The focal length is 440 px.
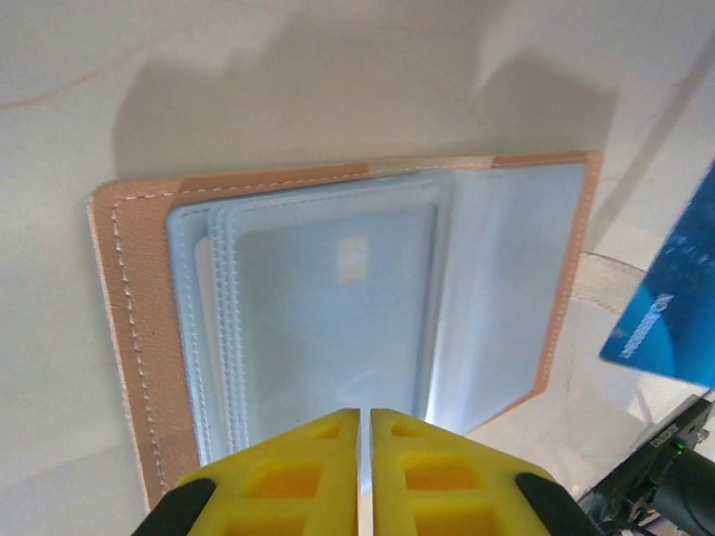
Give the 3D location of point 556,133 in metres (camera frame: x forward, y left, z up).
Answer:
(0.145, -0.066, 0.045)

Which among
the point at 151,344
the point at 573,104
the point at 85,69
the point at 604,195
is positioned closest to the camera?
the point at 85,69

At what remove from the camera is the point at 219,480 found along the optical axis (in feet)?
0.21

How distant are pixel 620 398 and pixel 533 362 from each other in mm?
136

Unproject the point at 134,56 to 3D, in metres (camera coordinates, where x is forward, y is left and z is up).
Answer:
(0.073, 0.037, 0.035)

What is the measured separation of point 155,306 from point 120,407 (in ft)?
0.08

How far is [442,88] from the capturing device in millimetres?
112

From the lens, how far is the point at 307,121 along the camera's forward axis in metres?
0.09

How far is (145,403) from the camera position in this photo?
0.09 meters

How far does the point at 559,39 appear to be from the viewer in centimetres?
13.0

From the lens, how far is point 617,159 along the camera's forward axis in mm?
173

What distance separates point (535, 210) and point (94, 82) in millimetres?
134

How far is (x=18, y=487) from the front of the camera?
0.09m

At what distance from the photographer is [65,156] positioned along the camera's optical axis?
7.2 centimetres

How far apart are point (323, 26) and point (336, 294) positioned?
6.1 centimetres

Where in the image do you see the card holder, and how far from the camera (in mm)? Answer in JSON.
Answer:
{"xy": [134, 335], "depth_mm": 88}

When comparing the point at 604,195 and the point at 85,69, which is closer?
the point at 85,69
